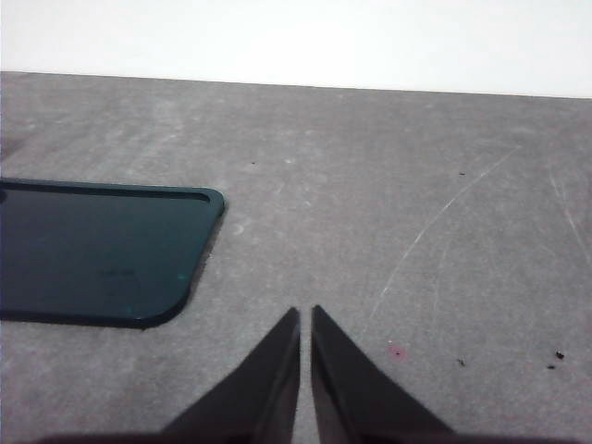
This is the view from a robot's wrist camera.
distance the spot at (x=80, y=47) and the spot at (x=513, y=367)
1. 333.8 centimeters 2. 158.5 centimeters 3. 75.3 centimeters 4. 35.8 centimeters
3
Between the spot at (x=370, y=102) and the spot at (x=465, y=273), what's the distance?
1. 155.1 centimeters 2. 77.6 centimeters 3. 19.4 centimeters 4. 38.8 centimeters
4
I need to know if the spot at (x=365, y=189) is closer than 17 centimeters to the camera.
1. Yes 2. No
2
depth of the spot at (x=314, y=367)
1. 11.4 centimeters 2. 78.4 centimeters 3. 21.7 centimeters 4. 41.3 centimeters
1
